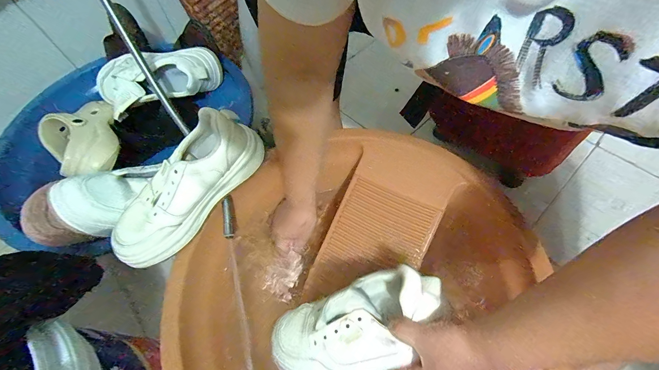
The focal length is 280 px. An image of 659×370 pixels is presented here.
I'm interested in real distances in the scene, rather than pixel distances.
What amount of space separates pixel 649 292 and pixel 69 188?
62.2 cm

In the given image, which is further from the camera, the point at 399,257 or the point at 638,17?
the point at 399,257

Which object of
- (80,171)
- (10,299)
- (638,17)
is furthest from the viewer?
(80,171)

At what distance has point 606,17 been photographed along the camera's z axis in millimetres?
136

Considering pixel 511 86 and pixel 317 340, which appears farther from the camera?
pixel 317 340

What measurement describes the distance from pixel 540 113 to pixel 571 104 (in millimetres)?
20

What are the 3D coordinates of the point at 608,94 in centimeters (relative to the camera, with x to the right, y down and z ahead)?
(14.9, -4.8, 15.1)

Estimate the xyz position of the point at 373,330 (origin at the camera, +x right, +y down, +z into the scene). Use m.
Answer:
(0.053, 0.175, 0.344)

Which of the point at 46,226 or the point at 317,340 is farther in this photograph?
the point at 46,226

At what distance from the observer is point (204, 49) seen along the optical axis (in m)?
0.56

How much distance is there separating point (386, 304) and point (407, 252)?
0.09 metres

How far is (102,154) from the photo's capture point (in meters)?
0.51

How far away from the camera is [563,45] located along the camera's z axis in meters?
0.15

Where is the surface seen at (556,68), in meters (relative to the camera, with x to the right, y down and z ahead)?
(0.129, -0.066, 0.162)

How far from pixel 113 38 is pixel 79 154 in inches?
12.33

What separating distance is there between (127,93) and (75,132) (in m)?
0.11

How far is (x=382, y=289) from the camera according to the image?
0.40 metres

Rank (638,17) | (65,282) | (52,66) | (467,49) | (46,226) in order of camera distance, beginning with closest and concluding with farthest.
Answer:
(638,17) < (467,49) < (65,282) < (46,226) < (52,66)

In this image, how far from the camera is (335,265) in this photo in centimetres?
46.1

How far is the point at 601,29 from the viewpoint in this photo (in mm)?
138

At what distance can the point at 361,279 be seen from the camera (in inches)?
14.93

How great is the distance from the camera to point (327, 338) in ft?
1.15
